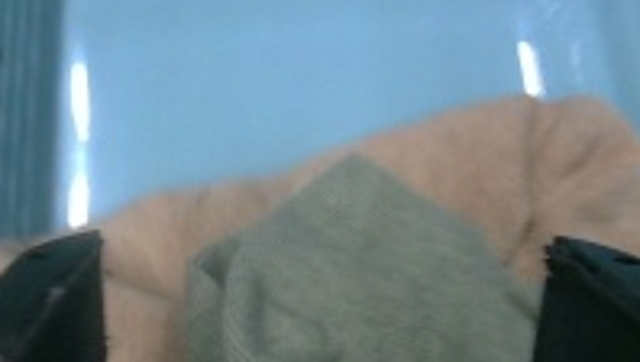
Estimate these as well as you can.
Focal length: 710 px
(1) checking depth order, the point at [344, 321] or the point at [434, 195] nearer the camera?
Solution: The point at [344, 321].
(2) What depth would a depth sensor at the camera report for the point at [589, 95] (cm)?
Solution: 17.8 cm.
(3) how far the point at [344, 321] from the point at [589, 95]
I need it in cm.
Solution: 9.1 cm.
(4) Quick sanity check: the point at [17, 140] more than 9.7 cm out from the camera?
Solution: Yes.
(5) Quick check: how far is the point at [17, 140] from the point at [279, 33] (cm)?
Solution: 7.4 cm.
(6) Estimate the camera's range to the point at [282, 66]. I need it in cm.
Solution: 18.8 cm.
